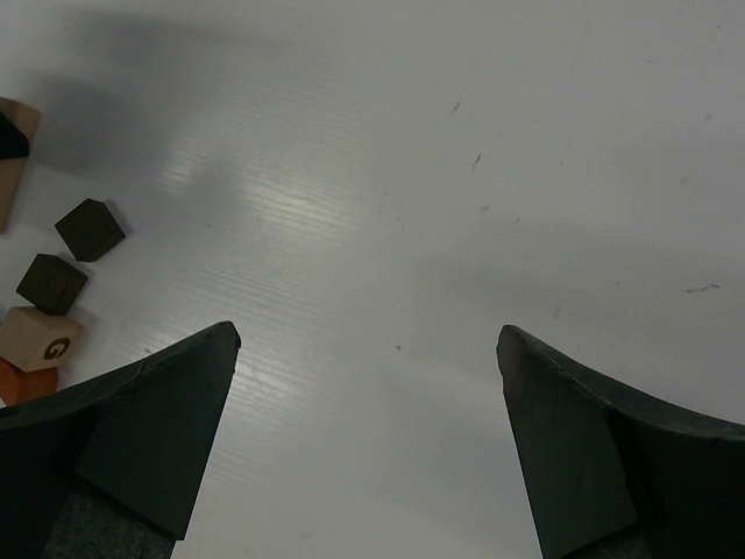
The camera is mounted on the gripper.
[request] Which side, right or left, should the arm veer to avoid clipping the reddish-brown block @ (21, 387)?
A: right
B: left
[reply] A
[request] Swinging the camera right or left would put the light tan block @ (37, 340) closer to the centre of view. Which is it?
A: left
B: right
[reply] A
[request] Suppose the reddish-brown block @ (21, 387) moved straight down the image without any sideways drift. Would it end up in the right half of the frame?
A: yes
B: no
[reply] B
